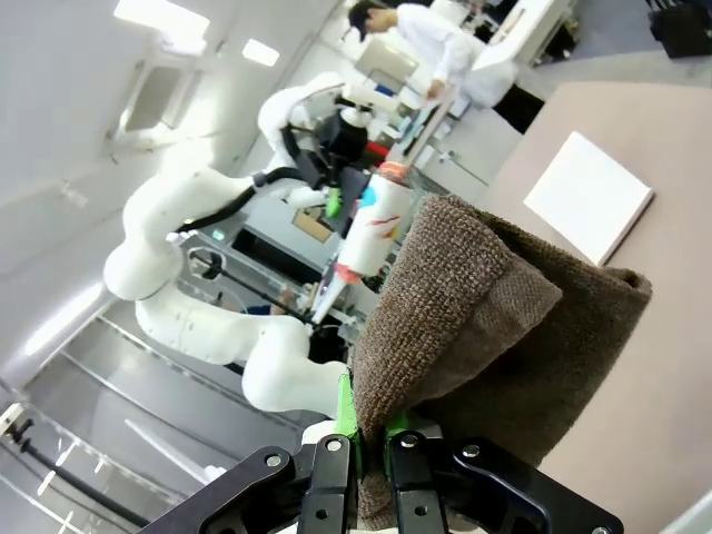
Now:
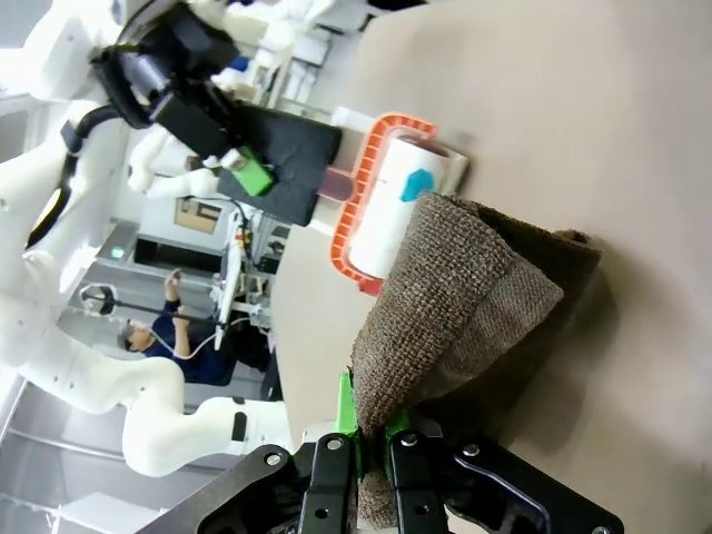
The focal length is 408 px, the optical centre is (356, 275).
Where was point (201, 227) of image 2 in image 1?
[316, 234]
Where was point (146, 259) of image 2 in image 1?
[242, 249]
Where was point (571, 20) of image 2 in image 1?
out of view
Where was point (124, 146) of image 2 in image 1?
[255, 138]
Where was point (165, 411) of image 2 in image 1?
[295, 355]
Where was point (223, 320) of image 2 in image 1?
[316, 321]
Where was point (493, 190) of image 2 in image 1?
[672, 213]
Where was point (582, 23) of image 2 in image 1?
out of view
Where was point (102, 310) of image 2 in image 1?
[205, 274]
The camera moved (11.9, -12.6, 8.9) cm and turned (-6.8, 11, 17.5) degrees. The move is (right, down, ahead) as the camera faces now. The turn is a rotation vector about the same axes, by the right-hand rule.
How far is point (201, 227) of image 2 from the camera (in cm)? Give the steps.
Match in image 1: (316, 234)
Lens distortion: too large to triangulate
Depth: about 281.7 cm
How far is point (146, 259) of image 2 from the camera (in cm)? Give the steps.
Match in image 1: (242, 249)
Lens distortion: too large to triangulate
Depth: about 503.2 cm
